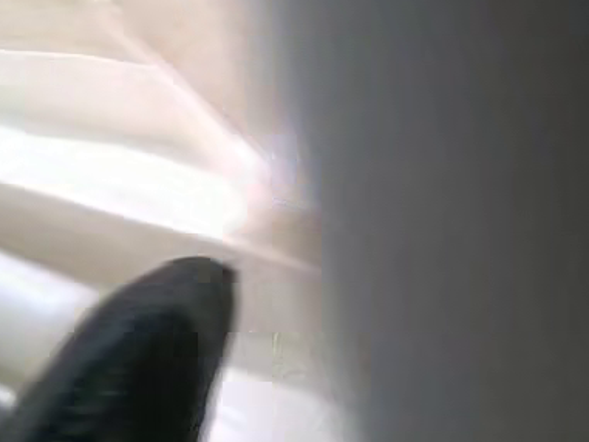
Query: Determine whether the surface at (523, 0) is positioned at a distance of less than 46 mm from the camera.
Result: No.
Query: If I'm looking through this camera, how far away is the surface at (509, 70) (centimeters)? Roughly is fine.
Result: The surface at (509, 70) sits about 10 cm away.
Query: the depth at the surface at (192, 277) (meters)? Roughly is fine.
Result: The camera is 0.10 m from the surface at (192, 277).
